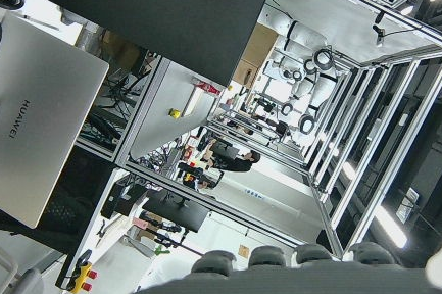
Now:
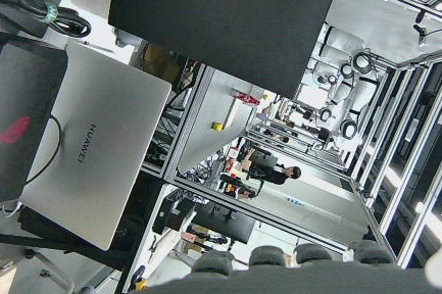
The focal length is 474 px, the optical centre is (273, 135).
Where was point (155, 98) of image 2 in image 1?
[91, 76]
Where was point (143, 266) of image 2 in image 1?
[90, 251]
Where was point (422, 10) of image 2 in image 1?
[381, 11]
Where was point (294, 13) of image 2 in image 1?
[231, 1]
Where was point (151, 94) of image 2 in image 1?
[88, 73]
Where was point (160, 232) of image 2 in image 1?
[109, 216]
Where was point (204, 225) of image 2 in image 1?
[155, 212]
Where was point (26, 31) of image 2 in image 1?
out of view
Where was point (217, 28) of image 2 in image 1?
[155, 10]
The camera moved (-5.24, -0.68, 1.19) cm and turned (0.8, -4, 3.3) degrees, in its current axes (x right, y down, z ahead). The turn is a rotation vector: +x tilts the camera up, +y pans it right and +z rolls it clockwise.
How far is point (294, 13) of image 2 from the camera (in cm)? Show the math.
In image 1: (231, 1)
Lens distortion: small
Corrected for the turn = (231, 1) rotated by (-0.8, 4, -3.3) degrees = (257, 10)
Parallax in x = 257 - 294 = -37 px
Pixels from centre = 257 - 273 = -16 px
Depth = (focal length * move right - pixels from centre * move ahead) / parallax = (474 * (-5.24) - (-16) * 1.19) / (-37) = (-2483.76 - (-19.04)) / (-37) = -2464.72 / (-37) = 66.6 cm
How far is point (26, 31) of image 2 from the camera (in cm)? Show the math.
In image 1: out of view, so can't triangulate
Depth by eye ≈ 69.7 cm
